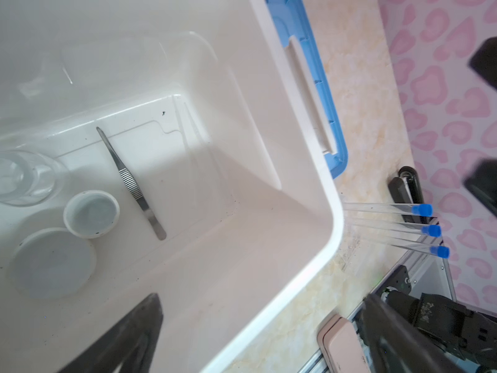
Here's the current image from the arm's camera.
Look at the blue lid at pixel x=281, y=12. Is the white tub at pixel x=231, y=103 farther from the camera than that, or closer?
Closer.
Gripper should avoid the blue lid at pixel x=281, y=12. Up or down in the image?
Down.
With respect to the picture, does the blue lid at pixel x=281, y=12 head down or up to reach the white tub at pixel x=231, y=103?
Down.
